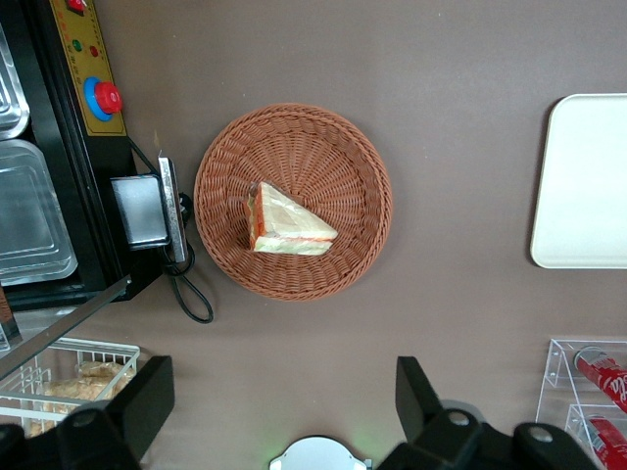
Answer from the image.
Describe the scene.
A wrapped sandwich sits in a round wicker basket on a plain grey-brown surface. A black appliance with a yellow control panel is on the left, above a white wire basket of packaged food, and a white tray and a clear holder with red cans are on the right. Black gripper parts show along the bottom edge.
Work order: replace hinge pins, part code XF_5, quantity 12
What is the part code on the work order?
XF_5
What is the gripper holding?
Nothing, it's empty
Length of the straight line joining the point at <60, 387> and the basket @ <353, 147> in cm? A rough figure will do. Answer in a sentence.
The distance separating the point at <60, 387> and the basket @ <353, 147> is roughly 63 cm.
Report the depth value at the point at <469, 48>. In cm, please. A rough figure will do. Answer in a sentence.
Along the camera's viewing axis, the point at <469, 48> is 54 cm out.
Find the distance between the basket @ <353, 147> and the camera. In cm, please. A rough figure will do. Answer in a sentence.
The basket @ <353, 147> has a depth from the camera of 54 cm.
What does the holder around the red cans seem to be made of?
It seems to be made of clear plastic.
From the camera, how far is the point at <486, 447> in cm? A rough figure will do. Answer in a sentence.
The picture puts the point at <486, 447> at a depth of 10 cm.
